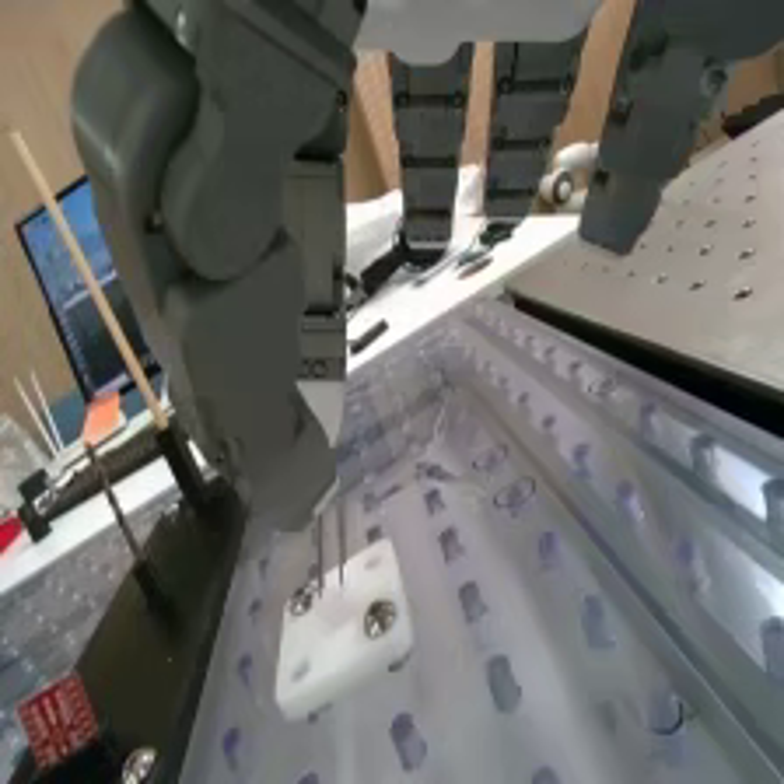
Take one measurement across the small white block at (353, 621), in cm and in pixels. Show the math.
True span ≈ 4.0 cm
Endpoints: (278, 668), (404, 591)
Span in the image = √((404 - 278)² + (668 - 591)²) = 148 px
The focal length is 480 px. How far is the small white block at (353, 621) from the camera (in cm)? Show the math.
Depth = focal length · true span / span in the image = 480 · 4.0 / 148 = 13.0 cm
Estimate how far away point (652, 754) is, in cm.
8.6
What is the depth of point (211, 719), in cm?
14.6
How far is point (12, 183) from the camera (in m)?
2.42
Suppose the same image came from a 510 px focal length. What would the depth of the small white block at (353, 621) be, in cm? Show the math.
Depth = focal length · true span / span in the image = 510 · 4.0 / 148 = 13.8 cm
